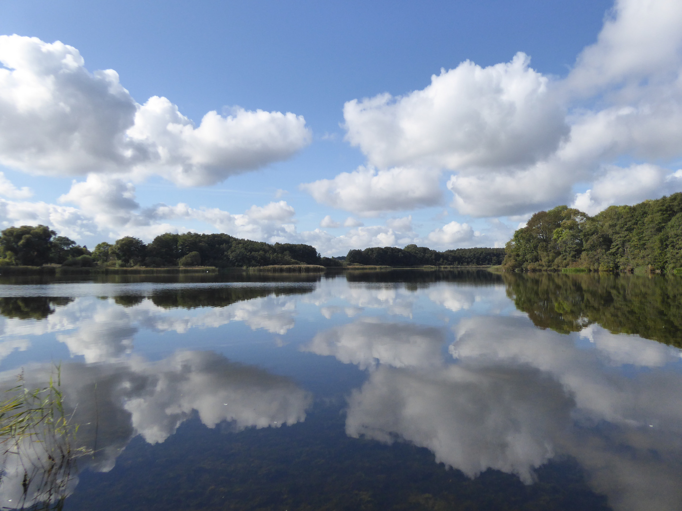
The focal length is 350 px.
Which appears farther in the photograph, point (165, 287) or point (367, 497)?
point (165, 287)

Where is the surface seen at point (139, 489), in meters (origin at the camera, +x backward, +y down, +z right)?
(-3.87, 2.60, -2.24)

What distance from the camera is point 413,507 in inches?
138

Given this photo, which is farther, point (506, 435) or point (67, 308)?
point (67, 308)

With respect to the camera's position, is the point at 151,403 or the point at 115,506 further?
the point at 151,403

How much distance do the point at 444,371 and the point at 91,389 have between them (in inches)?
280

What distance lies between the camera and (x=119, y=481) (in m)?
3.97

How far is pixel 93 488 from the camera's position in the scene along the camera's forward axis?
3863 millimetres

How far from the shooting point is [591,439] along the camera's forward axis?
15.5ft

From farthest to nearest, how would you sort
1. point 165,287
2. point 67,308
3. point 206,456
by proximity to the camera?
point 165,287
point 67,308
point 206,456

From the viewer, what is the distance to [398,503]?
3.56 metres

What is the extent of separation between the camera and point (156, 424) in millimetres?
5363

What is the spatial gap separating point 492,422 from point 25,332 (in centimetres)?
1437

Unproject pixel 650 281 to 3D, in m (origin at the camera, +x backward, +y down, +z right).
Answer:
(-33.16, 2.45, 29.37)

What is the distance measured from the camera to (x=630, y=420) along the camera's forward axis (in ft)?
17.3

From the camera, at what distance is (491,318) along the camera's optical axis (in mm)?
14430

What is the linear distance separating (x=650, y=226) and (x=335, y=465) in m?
60.1

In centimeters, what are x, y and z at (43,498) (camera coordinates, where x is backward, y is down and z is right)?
(-371, 259, -315)

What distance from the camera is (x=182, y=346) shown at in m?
9.98

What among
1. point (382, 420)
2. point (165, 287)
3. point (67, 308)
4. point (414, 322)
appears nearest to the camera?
point (382, 420)

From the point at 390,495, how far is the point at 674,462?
3.49 m

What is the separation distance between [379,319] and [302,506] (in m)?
10.9

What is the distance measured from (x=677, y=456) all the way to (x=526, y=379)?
108 inches
